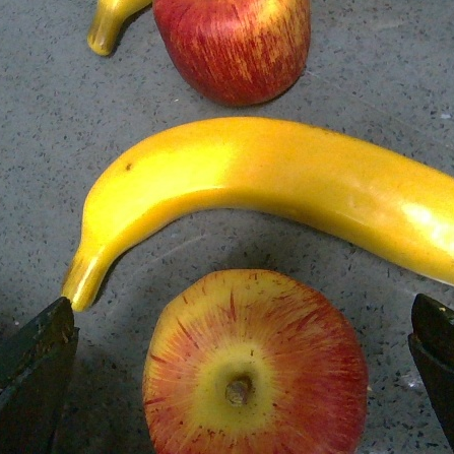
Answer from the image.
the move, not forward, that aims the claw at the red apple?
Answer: right by 0.2 inches / down by 0.7 inches
